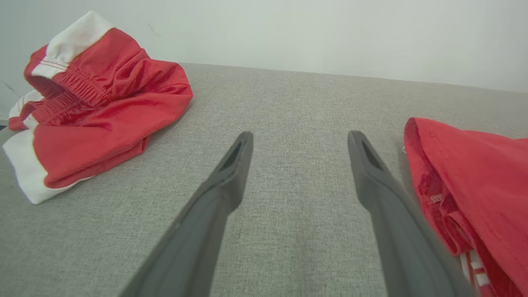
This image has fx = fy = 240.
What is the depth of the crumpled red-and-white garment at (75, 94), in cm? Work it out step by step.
True span: about 12.8 cm
Opposite edges: (41, 47), (125, 161)
Apparent span = sqrt((125 - 41)^2 + (161 - 47)^2) = 142 px
Depth = focal length * true span / apparent span = 240 * 12.8 / 142 = 21.6 cm
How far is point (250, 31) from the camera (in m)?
0.561
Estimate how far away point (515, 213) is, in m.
0.162
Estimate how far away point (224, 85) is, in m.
0.358
